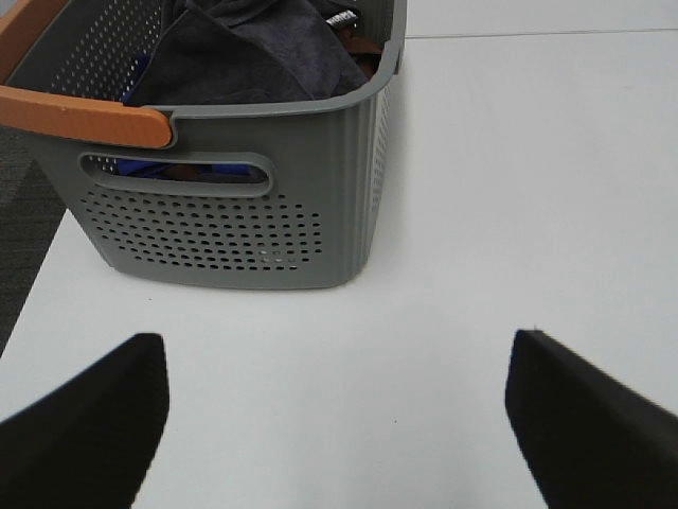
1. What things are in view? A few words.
Basket, dark cloth, white surface, gripper fingers
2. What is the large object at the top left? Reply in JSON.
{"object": "laundry basket"}
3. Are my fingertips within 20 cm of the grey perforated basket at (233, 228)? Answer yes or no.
No.
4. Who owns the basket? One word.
Unknown
